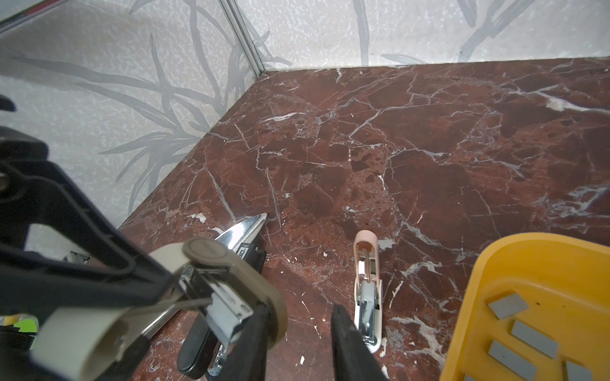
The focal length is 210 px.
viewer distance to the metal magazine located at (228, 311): 0.091 meters
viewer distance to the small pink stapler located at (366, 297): 0.228 meters
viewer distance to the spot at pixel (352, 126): 0.412 meters
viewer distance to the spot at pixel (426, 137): 0.336 meters
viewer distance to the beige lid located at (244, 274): 0.105 meters
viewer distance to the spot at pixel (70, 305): 0.061 meters
